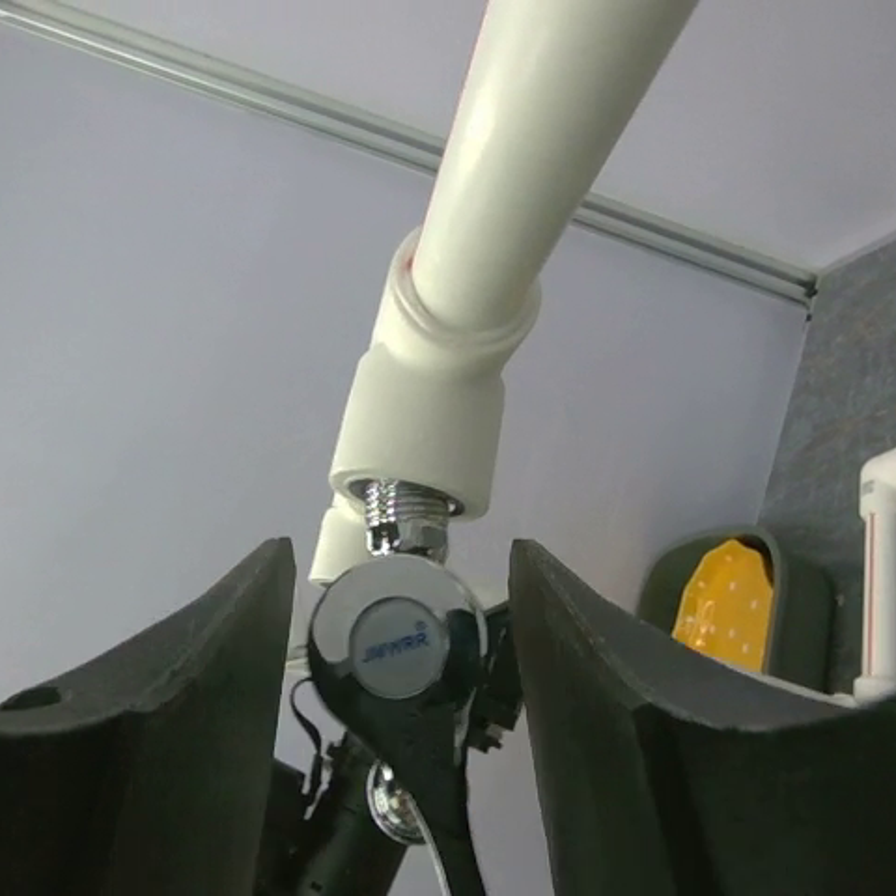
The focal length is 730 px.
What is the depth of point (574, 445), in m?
0.79
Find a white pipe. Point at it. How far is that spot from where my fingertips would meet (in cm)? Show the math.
Where the fingertips would meet: at (403, 551), depth ≈ 14.9 cm
White pipe: at (562, 70), depth ≈ 9.7 cm
Ahead = object depth − fingertip depth = 9.7 − 14.9 = -5.2 cm
Right of the fingertips ≈ 2.2 cm
Down from the fingertips ≈ -7.2 cm
Total distance = √(ahead² + right² + down²) = √((-5.2)² + 2.2² + (-7.2)²) = 9.1 cm
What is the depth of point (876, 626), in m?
0.49
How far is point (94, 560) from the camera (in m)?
0.74
